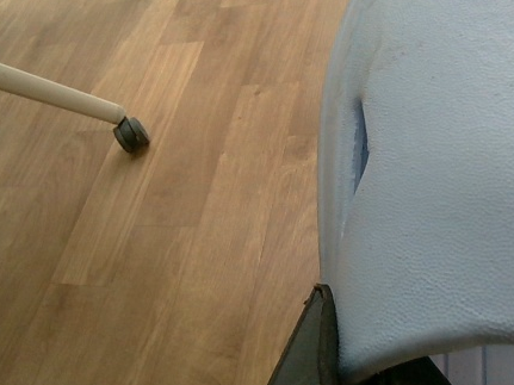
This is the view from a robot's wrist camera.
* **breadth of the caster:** 4.8 cm
